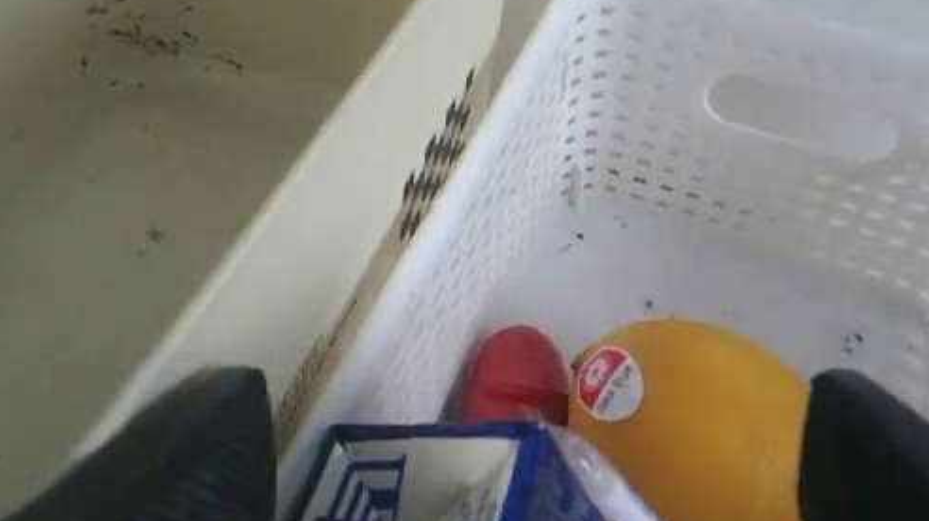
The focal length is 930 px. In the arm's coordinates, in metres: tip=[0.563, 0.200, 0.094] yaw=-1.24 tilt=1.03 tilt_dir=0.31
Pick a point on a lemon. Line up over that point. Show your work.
Lemon: at (695, 410)
Spot straight below the gripper: (538, 486)
Error right in the picture ≈ 0.038 m
Error up in the picture ≈ 0.039 m
Picture right, in the arm's axes = (cos(yaw), sin(yaw)) = (cos(-1.24), sin(-1.24)) = (0.325, -0.946)
Picture up, in the arm's axes = (-sin(yaw), cos(yaw)) = (0.946, 0.325)
Move = error right × picture right + error up × picture up = 0.038 × (0.325, -0.946) + 0.039 × (0.946, 0.325) = (0.049, -0.023) m
Target = tip + move = (0.563, 0.200) + (0.049, -0.023) = (0.612, 0.177) m
Distance to move = √(0.049² + (-0.023)²) = 0.054 m
Lined up before moving (within 0.02 m)? 0.054 ≥ 0.02, so no
